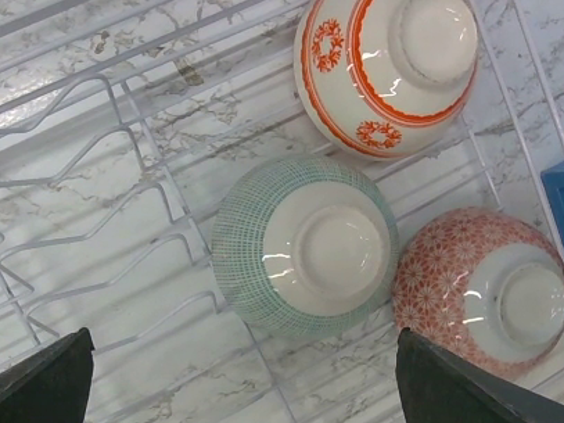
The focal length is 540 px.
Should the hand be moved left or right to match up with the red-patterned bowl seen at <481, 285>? right
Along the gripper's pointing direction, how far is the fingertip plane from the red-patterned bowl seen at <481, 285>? around 11.2 cm
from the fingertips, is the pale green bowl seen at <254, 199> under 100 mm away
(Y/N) N
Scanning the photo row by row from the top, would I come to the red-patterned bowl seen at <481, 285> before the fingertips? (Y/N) Y
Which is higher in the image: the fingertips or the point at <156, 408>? the fingertips
